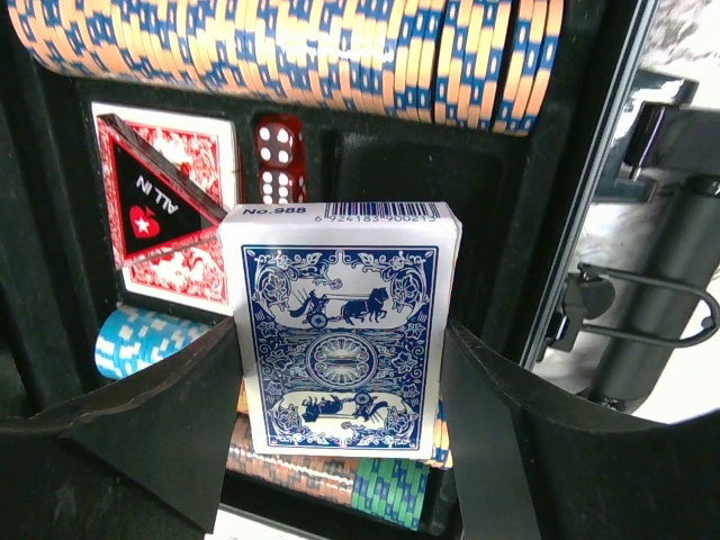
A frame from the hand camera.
| pixel (682, 449) distance to camera (centimetres) | 4 |
| camera-to-pixel (582, 309) distance (centimetres) | 14 |
| Distance (pixel (582, 309), pixel (168, 442)) (centimetres) | 12 |
| Euclidean distance pixel (61, 384) to pixel (605, 129) (centimetres) | 27 |
| pixel (605, 129) compared to pixel (61, 384), nearer | pixel (605, 129) |
| 3D distance between pixel (209, 299) and pixel (573, 378) (centimetres) | 17 |
